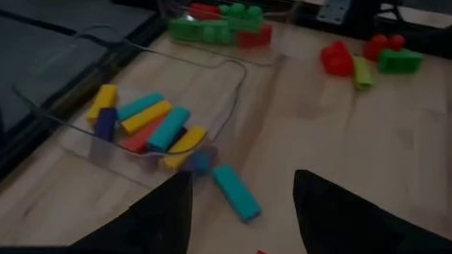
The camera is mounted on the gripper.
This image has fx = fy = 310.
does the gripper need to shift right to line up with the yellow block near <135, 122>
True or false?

False

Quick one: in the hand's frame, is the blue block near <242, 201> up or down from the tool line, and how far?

Down: 140 millimetres

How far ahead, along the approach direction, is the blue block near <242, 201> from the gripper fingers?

Roughly 210 millimetres

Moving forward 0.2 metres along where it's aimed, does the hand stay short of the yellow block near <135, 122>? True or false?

True

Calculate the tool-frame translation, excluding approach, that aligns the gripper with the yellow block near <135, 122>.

Left: 128 millimetres / down: 78 millimetres

